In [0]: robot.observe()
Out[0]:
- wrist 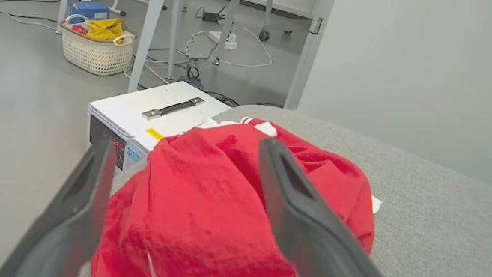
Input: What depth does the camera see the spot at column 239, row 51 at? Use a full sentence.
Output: The range from the camera to the spot at column 239, row 51 is 2.041 meters.
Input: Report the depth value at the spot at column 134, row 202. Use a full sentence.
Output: The range from the camera to the spot at column 134, row 202 is 0.250 meters.
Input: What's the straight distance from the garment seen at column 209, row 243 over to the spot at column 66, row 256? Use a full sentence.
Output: From the garment seen at column 209, row 243 to the spot at column 66, row 256 it is 0.178 meters.
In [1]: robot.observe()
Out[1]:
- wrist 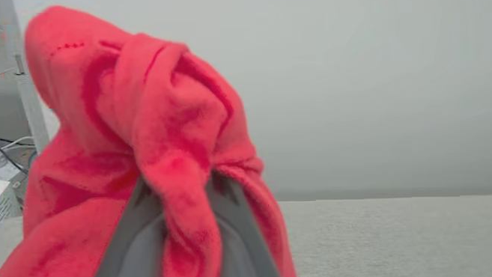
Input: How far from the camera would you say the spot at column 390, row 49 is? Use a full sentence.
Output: The distance between the camera and the spot at column 390, row 49 comes out to 0.564 meters.
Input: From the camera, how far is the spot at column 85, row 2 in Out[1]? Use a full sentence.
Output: The spot at column 85, row 2 in Out[1] sits 0.452 meters from the camera.
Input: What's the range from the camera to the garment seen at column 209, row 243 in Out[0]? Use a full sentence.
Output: The distance from the camera to the garment seen at column 209, row 243 in Out[0] is 0.240 meters.
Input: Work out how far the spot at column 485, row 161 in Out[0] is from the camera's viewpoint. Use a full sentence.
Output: The z-distance from the camera to the spot at column 485, row 161 in Out[0] is 0.746 meters.
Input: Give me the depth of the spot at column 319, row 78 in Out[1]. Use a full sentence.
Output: The distance between the camera and the spot at column 319, row 78 in Out[1] comes out to 0.575 meters.
